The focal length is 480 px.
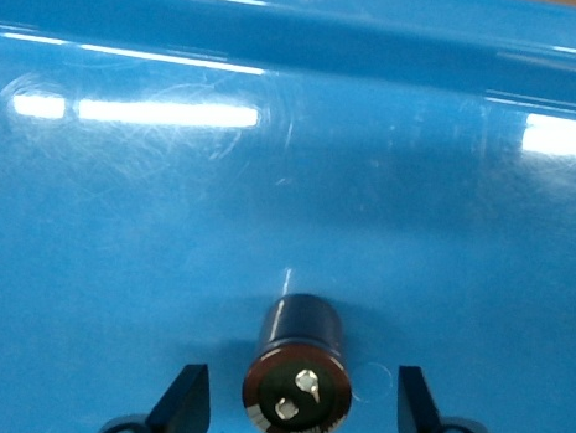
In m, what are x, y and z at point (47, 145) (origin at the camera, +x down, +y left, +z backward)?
(-0.024, 0.083, -0.174)

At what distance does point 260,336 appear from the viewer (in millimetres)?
154

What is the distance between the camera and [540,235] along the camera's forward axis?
0.548 feet

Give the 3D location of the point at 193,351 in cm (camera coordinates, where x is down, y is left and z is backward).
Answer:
(5.1, 3.5, -18.2)

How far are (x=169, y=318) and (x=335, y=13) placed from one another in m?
0.120

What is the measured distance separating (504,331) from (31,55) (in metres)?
0.194

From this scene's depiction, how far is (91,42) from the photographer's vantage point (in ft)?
0.549

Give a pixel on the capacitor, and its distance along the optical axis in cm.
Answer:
(296,369), 13.1 cm

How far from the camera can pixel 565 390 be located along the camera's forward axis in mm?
175

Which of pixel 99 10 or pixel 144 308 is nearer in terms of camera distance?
pixel 99 10

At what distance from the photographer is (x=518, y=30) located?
0.129 m

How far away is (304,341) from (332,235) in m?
0.049

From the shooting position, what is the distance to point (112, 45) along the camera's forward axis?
167 mm

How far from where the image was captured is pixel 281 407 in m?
0.131

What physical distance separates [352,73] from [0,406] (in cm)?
18.0

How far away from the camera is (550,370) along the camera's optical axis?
17.4cm
